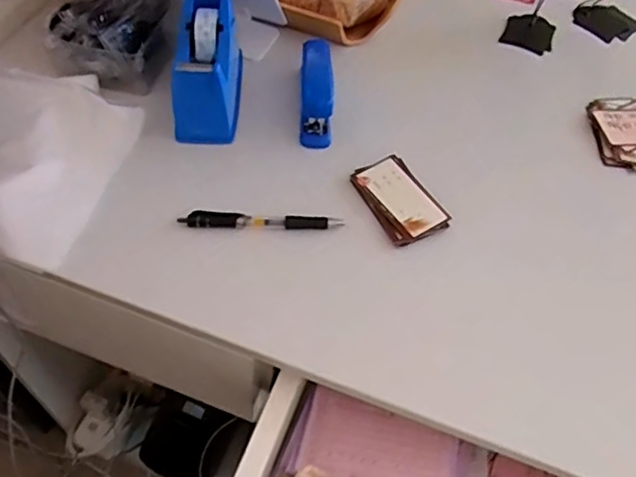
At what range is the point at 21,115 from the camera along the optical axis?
0.534m

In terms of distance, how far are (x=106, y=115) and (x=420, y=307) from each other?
1.249 feet

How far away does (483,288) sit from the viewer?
0.643 metres

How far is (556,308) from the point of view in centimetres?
63.2

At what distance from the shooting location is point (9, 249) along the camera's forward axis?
1.568ft

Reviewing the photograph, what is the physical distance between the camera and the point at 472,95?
631 mm

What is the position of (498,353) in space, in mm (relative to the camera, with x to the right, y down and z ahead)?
(201, 128, 646)

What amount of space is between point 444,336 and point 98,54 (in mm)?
466

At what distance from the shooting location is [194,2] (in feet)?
1.818

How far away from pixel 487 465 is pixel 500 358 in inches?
5.79

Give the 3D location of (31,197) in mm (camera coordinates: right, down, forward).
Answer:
(-248, -36, 502)

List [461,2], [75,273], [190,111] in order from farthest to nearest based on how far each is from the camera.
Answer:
[461,2], [190,111], [75,273]

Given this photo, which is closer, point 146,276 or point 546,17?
point 146,276

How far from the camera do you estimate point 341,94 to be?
61.6cm

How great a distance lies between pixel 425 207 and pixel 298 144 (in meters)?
0.145

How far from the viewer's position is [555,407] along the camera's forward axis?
0.631 m

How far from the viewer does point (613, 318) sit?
616mm

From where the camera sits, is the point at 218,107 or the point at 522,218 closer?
the point at 218,107

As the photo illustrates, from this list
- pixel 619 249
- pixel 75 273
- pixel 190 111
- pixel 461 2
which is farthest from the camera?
pixel 461 2

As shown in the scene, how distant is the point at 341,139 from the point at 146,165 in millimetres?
191

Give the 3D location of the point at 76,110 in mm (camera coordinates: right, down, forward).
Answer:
(-223, -119, 537)

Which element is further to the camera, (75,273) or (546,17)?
(546,17)

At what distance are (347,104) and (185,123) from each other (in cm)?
17.2
